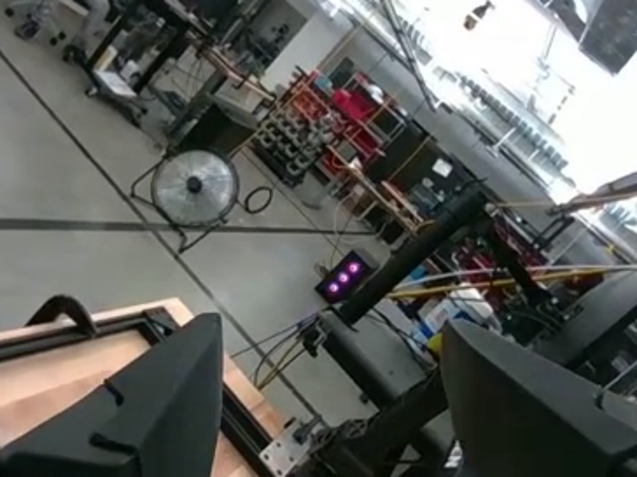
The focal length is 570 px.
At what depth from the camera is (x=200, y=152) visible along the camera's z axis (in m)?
2.76

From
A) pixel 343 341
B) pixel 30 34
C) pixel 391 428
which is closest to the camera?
pixel 391 428

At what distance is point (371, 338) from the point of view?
3.757 feet

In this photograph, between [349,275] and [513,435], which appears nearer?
[513,435]

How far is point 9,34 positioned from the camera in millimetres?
3243

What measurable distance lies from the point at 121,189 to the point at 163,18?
1263mm

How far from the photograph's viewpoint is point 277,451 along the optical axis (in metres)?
0.84

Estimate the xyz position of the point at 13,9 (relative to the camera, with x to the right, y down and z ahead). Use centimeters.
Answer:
(-190.4, -142.8, 340.5)

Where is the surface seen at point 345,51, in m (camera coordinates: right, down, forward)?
(0.187, -1.342, 4.075)

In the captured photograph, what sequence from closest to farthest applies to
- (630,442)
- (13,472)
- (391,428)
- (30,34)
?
(13,472)
(630,442)
(391,428)
(30,34)

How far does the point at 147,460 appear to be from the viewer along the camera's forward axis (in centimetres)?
6.1

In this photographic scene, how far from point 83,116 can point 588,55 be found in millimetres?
2784

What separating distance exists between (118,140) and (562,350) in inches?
110.37

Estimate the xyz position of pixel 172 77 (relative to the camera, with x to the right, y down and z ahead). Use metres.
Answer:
(-0.980, -1.075, 3.731)

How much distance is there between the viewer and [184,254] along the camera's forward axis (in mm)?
2766

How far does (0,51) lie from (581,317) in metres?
3.15

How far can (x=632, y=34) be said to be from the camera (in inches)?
102.45

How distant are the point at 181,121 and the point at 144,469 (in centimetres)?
373.1

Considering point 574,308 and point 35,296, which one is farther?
point 35,296

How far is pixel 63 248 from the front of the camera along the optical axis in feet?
6.92

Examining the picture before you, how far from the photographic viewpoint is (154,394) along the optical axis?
0.231 feet

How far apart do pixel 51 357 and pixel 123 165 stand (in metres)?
2.50

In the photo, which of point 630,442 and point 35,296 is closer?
point 630,442
